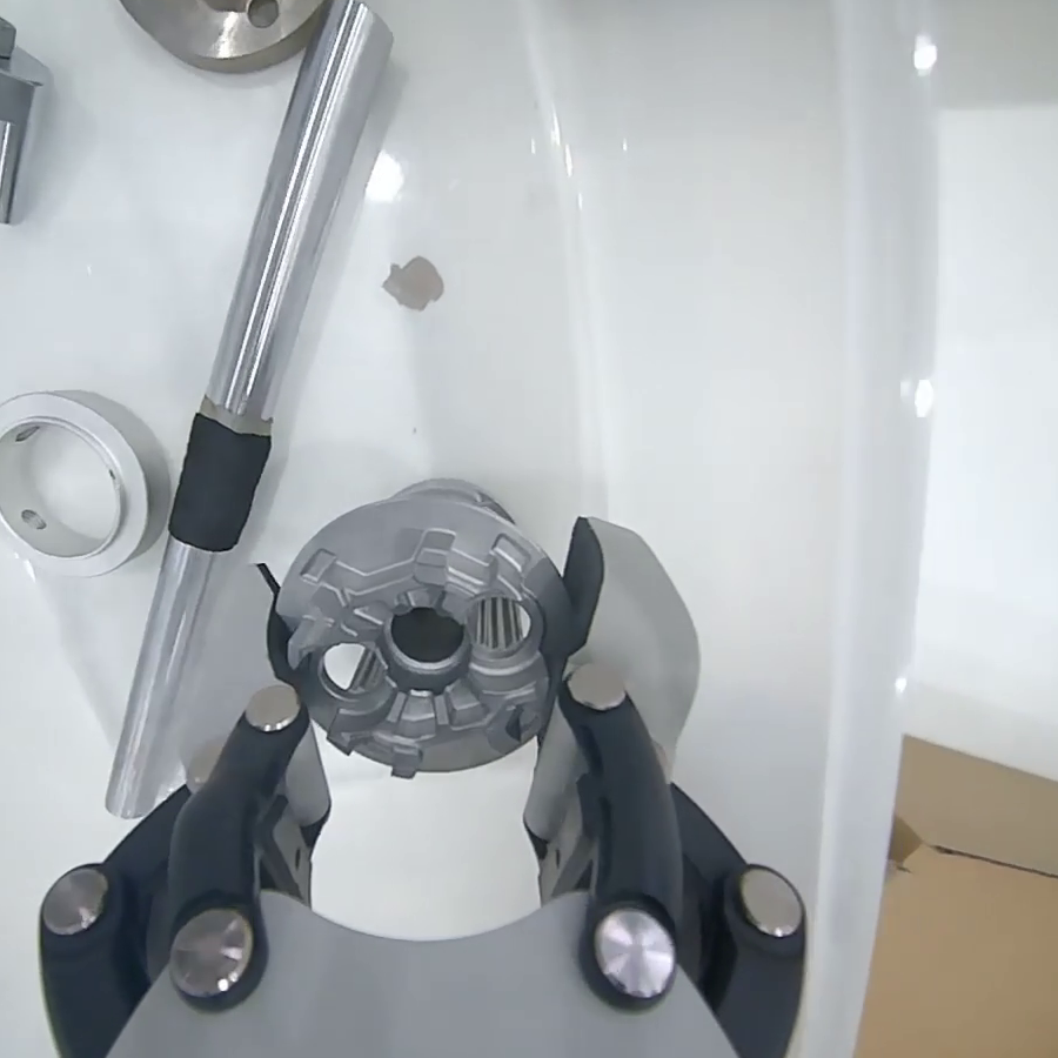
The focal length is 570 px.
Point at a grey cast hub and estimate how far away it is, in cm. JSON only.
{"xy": [449, 615], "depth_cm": 10.2}
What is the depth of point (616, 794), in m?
0.071
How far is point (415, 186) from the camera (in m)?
0.130
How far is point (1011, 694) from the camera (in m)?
0.157
